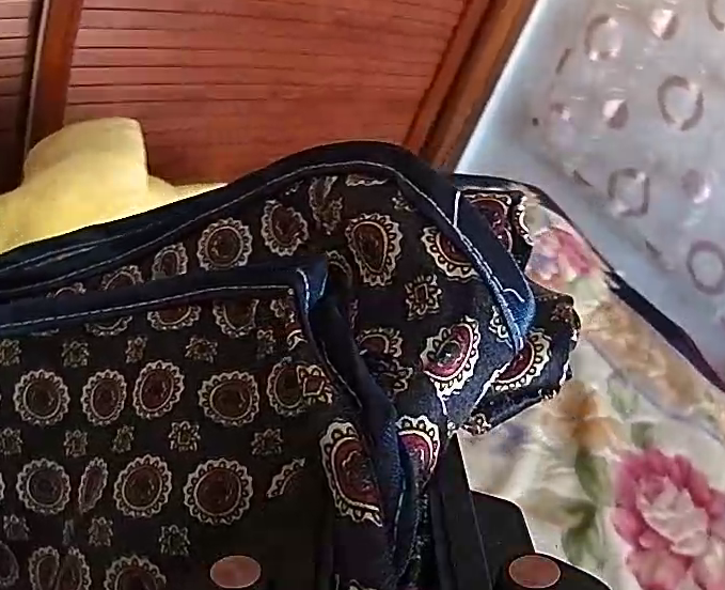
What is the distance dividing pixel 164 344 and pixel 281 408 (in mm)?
33

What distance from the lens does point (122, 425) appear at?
0.15 metres

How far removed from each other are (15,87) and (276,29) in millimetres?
377

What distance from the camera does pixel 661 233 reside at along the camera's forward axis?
4.076 feet

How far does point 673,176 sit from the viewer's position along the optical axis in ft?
3.93

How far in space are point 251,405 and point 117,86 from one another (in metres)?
0.78

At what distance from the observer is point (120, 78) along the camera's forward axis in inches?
31.22

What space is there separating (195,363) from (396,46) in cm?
101.0

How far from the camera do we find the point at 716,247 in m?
1.17

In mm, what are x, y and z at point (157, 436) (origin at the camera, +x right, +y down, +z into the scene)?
(-46, 32, 145)

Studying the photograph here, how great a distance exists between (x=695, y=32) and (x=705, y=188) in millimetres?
301

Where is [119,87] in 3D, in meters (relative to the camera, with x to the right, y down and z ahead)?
(-0.317, -0.267, 0.803)

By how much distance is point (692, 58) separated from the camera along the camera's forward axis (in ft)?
3.62

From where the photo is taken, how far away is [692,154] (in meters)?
1.16

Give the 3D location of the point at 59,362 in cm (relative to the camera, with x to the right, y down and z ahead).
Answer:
(-7.5, 1.7, 15.4)

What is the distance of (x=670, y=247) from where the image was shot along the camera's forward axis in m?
1.23

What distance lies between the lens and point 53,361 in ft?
0.51
